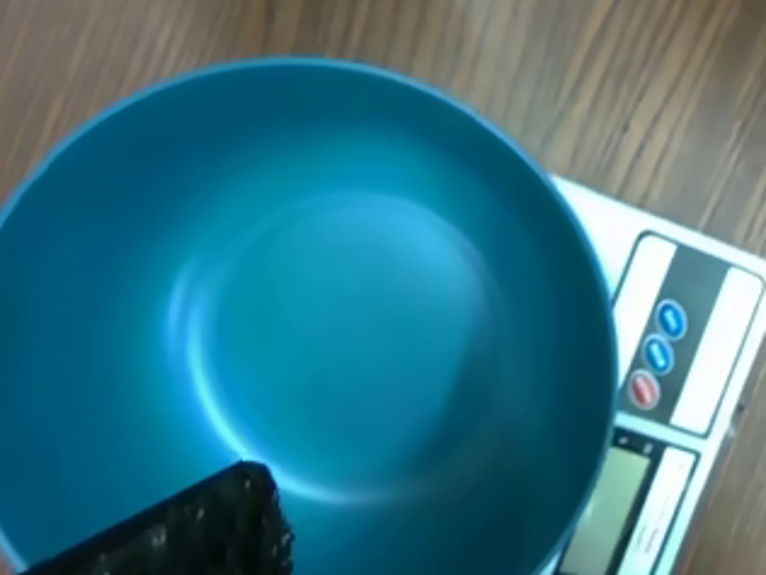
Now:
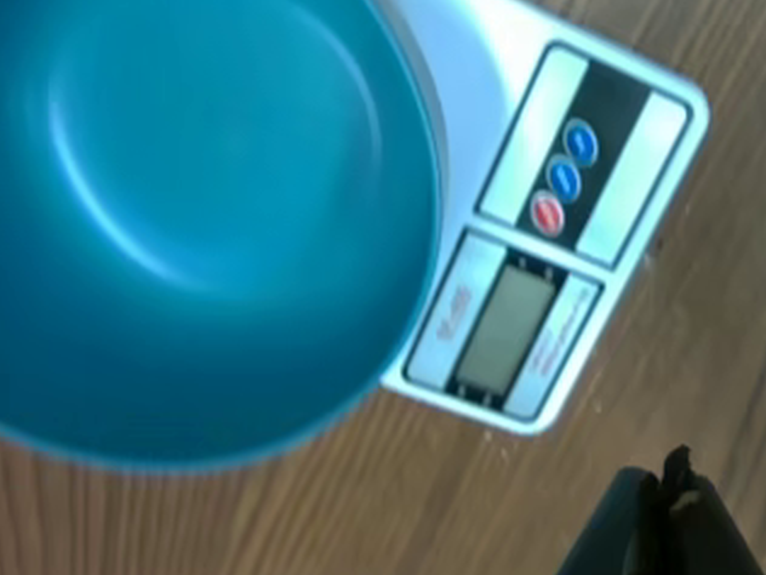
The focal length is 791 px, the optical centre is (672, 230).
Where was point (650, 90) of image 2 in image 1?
[729, 267]
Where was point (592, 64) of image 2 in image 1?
[679, 247]
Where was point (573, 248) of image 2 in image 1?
[668, 421]
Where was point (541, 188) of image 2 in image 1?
[638, 366]
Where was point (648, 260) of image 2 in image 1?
[733, 426]
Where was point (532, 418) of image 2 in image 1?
out of view
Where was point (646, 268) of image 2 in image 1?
[731, 433]
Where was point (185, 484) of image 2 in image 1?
out of view
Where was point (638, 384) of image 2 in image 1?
[730, 556]
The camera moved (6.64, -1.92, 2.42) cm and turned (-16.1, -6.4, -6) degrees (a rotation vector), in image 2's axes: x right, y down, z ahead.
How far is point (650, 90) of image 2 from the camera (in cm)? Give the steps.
In image 1: (729, 267)
Lens distortion: small
Corrected for the turn = (729, 267) rotated by (16.1, 6.4, 6) degrees = (830, 51)
Shift in x = 830 - 650 = 180 px
Pixels from centre = 830 - 672 = 158 px
Depth = (focal length * move right - pixels from centre * move ahead) / shift = (791 * 6.64 - 158 * 2.42) / 180 = (5252.24 - 382.36) / 180 = 4869.88 / 180 = 27.1 cm
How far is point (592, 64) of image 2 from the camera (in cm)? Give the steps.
In image 1: (679, 247)
Lens distortion: small
Corrected for the turn = (679, 247) rotated by (16.1, 6.4, 6) degrees = (780, 25)
Shift in x = 780 - 592 = 188 px
Pixels from centre = 780 - 672 = 108 px
Depth = (focal length * move right - pixels from centre * move ahead) / shift = (791 * 6.64 - 108 * 2.42) / 188 = (5252.24 - 261.36) / 188 = 4990.88 / 188 = 26.5 cm
